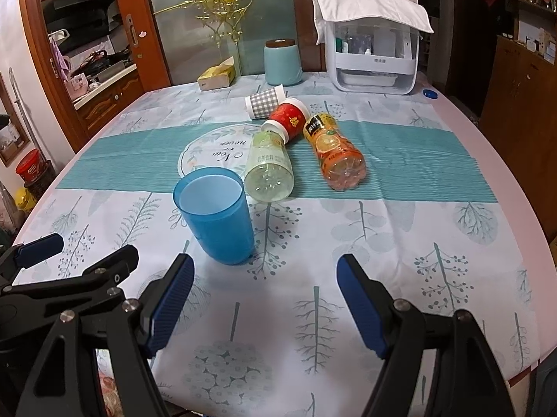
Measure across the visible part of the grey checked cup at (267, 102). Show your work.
True size ≈ 8.8 cm
Edges: (246, 111), (286, 96)
Size in pixels = √((286 − 246)² + (111 − 96)²) = 43 px
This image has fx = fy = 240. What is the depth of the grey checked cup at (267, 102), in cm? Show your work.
Distance = focal length × true size ÷ size in pixels = 240 × 8.8 ÷ 43 = 49.1 cm
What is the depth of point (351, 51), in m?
0.494
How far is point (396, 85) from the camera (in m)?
0.556
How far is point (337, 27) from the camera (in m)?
0.461
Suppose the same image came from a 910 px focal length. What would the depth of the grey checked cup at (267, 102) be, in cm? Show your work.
Distance = focal length × true size ÷ size in pixels = 910 × 8.8 ÷ 43 = 186.2 cm
